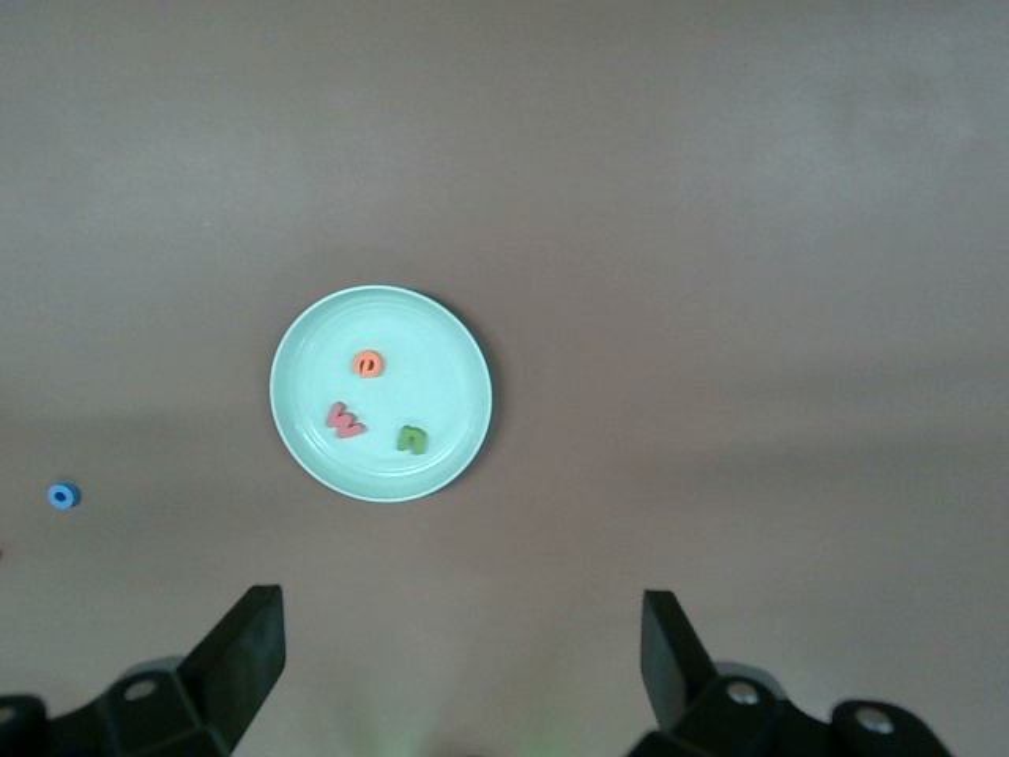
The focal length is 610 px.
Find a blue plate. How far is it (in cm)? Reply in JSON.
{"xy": [421, 410], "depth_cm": 56.2}
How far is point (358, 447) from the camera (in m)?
0.571
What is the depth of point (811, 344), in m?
0.540
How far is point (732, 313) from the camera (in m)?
0.536
